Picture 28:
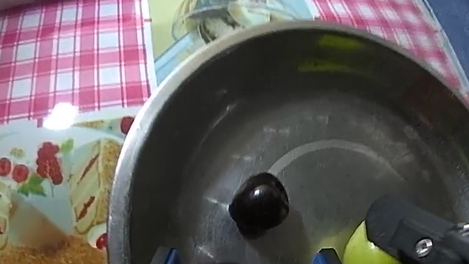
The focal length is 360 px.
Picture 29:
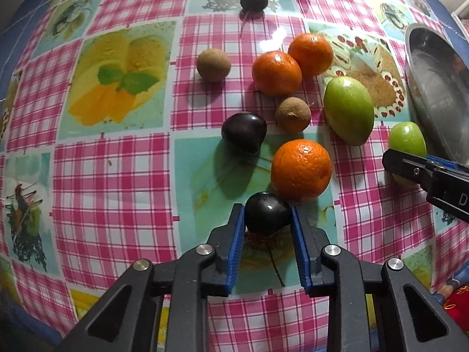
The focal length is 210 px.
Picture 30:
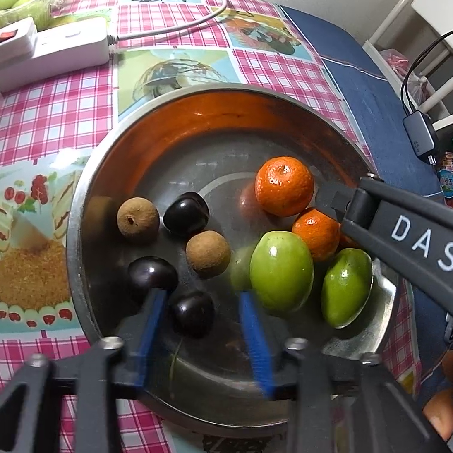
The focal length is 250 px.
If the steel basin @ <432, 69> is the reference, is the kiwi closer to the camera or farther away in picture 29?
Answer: Closer
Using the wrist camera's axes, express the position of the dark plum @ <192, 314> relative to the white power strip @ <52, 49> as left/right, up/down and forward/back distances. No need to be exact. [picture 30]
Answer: 122 mm right, then 195 mm down, then 24 mm back
